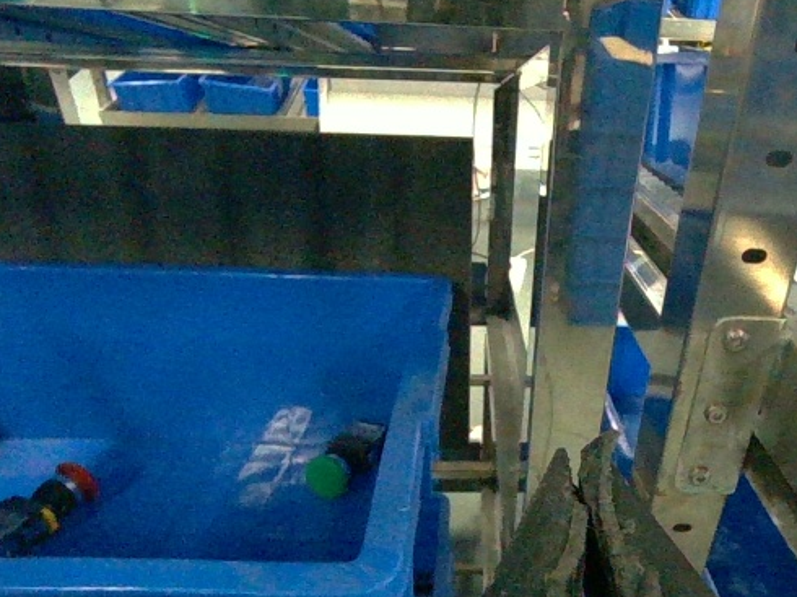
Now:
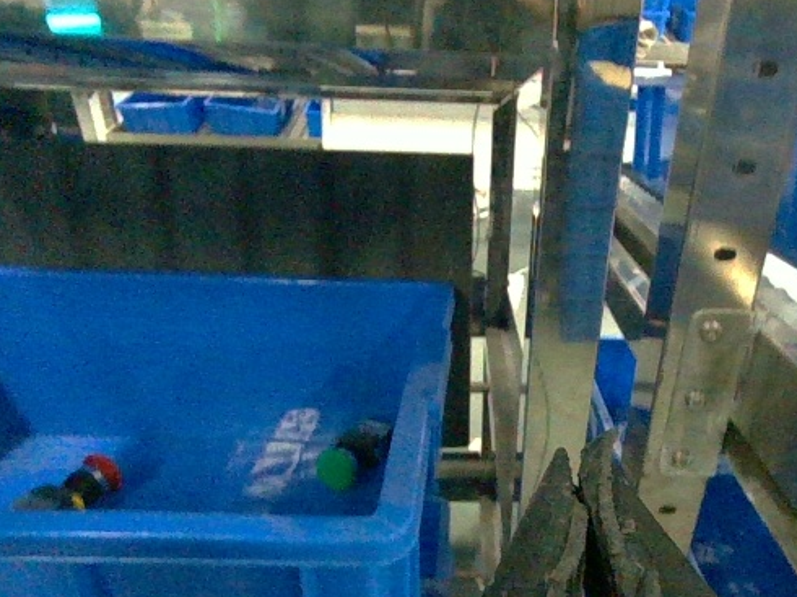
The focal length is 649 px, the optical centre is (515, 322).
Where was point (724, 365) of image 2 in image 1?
[749, 376]
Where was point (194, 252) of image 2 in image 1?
[174, 243]
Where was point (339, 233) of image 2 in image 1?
[329, 223]
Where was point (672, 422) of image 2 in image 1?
[690, 436]
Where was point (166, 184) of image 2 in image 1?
[145, 169]
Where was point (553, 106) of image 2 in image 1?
[563, 85]
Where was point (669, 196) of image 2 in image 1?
[691, 186]
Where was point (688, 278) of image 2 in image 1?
[712, 280]
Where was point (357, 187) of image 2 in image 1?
[347, 174]
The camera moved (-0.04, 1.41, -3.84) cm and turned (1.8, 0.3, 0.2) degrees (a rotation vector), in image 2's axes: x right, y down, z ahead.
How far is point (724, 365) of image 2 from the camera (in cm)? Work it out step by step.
Same point in image 1: (749, 376)
Lens distortion: small
With the camera's turn undone = (749, 376) rotated by (-1.8, -0.3, -0.2) degrees = (746, 396)
Shift in y = 396 - 365 = 31 px
Pixels from centre = 396 - 322 = 74 px
Depth = (focal length * move down - pixels from centre * move ahead) / shift = (649 * 1.41 - 74 * (-3.84)) / 31 = (915.09 - (-284.16)) / 31 = 1199.25 / 31 = 38.7 cm
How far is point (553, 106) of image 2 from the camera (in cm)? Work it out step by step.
Same point in image 1: (563, 85)
Lens distortion: small
With the camera's turn undone = (563, 85) rotated by (-1.8, -0.3, -0.2) degrees = (558, 108)
Shift in x = 558 - 553 = 5 px, too small to triangulate
Estimated depth ~ 29.5 cm
